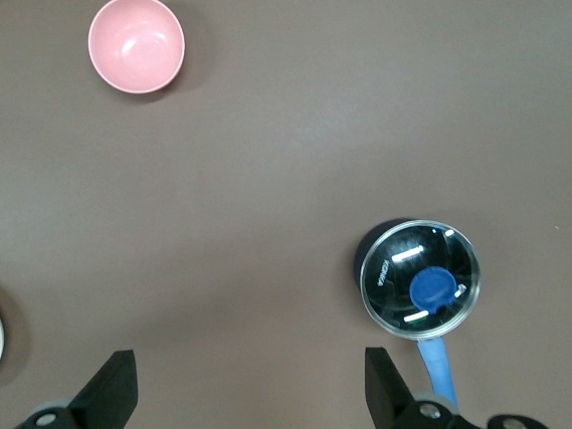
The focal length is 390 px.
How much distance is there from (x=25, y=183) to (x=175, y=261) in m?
0.270

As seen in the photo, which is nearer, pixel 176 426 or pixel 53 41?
pixel 53 41

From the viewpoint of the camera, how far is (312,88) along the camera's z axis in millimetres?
601

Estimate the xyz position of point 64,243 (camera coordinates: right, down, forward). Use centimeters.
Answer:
(-35.9, 4.7, 62.0)

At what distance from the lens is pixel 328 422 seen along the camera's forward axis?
25.73 inches

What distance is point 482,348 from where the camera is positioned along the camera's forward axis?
0.652 m

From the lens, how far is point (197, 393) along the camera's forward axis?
647mm

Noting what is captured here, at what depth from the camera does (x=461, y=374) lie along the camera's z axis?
65.6 centimetres

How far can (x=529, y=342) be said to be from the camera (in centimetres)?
65.2

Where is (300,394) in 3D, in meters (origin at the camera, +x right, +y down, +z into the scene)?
(0.023, 0.301, 0.649)

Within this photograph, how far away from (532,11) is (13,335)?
3.191ft

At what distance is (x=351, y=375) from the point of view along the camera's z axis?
649 millimetres

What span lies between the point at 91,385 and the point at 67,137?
58.6 centimetres

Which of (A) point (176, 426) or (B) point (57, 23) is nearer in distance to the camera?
(B) point (57, 23)

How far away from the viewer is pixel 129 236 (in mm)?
622

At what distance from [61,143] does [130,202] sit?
0.141 meters

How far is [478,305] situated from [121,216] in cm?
60.0

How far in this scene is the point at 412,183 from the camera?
2.041 feet

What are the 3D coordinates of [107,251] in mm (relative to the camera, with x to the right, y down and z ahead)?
(-291, 60, 623)

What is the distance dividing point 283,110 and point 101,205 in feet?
1.080
